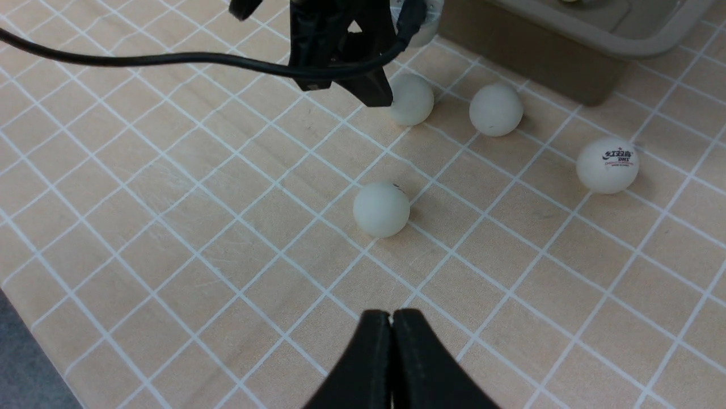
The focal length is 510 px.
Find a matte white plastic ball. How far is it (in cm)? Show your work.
Location: (382, 209)
Edges: (353, 209), (409, 209)
Apparent size = 409 - 353 = 56 px
Physical size ≈ 3.9 cm
Distance = focal length × physical size / apparent size = 510 × 3.9 / 56 = 35.5 cm
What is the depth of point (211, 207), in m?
0.400
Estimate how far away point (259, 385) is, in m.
0.328
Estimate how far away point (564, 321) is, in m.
0.330
